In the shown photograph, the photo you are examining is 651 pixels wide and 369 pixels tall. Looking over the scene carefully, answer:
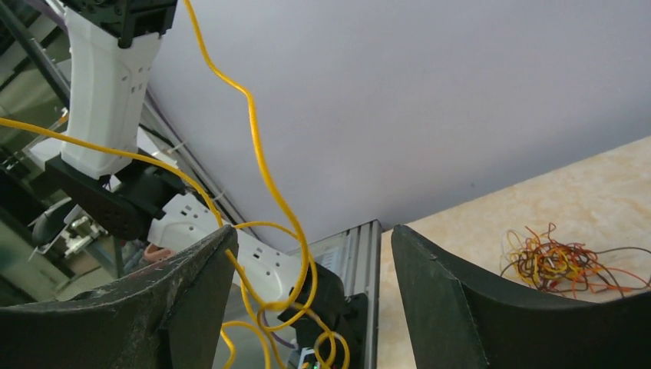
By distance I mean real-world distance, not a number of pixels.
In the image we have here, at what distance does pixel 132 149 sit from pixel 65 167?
6.8 cm

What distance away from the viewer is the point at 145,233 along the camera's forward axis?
1.311ft

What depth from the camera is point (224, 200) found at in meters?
0.76

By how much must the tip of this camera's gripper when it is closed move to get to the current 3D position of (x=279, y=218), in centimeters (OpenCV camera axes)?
(-10.6, 5.5, 63.6)

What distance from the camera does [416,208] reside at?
71.1 cm

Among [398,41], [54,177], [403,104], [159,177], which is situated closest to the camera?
[54,177]

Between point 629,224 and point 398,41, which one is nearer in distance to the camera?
point 629,224

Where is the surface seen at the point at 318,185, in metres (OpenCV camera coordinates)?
(-0.015, -0.002, 0.726)

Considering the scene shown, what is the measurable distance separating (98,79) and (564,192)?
0.63 metres

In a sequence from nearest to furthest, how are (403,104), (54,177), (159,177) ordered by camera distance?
(54,177) → (159,177) → (403,104)

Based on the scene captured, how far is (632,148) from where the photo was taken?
51.3 cm

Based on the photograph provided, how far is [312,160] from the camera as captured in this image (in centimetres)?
69.7

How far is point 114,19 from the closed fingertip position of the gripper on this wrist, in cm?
25.7

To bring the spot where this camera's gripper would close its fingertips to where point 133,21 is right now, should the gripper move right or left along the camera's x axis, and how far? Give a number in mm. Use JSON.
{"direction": "left", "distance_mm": 155}

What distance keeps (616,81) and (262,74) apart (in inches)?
23.56

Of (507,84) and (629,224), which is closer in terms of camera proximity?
(629,224)

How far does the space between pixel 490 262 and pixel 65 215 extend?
660 millimetres

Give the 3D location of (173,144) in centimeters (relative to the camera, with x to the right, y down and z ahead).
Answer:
(-32.7, -8.9, 70.7)

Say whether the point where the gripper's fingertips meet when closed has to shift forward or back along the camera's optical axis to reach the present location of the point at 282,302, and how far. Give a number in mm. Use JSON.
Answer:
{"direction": "forward", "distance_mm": 260}

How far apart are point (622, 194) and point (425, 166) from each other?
0.985 feet

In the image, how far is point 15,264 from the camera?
150.20 inches

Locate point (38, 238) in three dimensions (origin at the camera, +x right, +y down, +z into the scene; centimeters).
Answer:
(-44.9, 8.1, 51.2)

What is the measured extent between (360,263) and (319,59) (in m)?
0.39

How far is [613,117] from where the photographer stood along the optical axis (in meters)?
0.56

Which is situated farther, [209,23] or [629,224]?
[209,23]

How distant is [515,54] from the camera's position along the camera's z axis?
1.763 ft

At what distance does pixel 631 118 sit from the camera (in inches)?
21.75
